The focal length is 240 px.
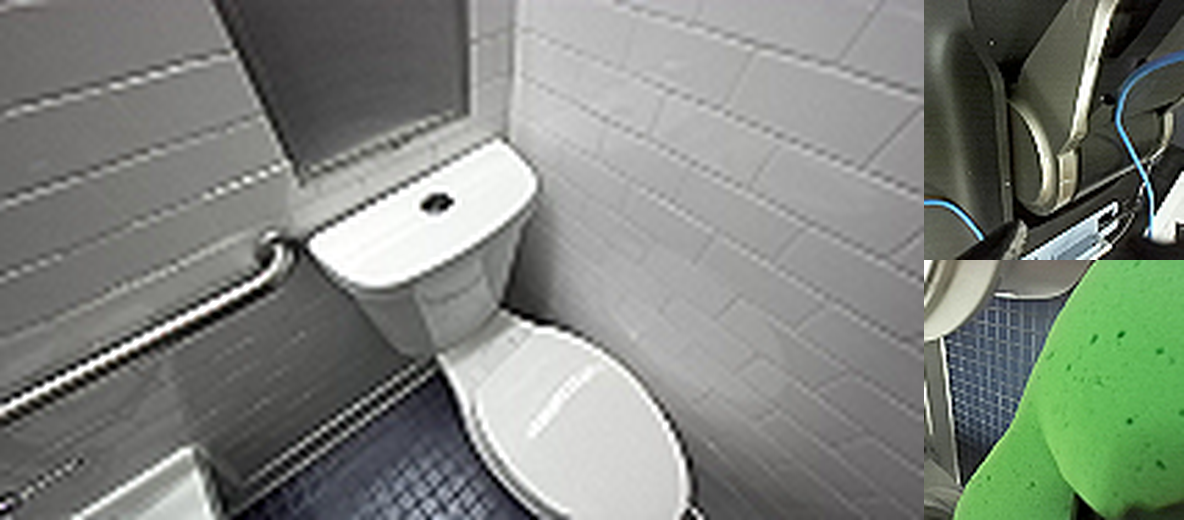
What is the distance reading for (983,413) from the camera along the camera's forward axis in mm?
1042

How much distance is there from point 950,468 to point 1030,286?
1.050 metres

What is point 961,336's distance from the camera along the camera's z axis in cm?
96.0

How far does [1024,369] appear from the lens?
32.56 inches

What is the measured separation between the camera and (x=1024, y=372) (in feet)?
2.726

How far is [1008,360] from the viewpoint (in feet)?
2.816

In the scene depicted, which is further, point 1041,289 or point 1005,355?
point 1005,355

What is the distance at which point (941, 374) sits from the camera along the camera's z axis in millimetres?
1061

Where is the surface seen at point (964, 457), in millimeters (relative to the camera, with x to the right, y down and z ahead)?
(-463, 350, 1251)

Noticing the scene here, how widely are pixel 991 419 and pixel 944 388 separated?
0.884 ft

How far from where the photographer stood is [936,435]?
1121 mm

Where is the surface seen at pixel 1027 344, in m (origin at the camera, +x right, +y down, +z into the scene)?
(-0.084, -0.147, 0.783)

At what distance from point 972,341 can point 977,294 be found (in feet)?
2.038

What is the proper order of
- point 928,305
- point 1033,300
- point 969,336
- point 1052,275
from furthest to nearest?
1. point 969,336
2. point 1033,300
3. point 1052,275
4. point 928,305

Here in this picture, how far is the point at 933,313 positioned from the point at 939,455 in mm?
987

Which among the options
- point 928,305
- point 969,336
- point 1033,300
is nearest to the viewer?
point 928,305

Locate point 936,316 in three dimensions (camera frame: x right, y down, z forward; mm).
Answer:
(-171, -107, 356)

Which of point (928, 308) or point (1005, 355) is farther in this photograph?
point (1005, 355)

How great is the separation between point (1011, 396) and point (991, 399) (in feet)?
0.372

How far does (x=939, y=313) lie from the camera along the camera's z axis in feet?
1.159

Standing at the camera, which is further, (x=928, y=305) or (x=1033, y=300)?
(x=1033, y=300)

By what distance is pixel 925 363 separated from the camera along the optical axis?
990mm

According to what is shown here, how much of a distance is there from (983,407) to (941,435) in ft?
0.953
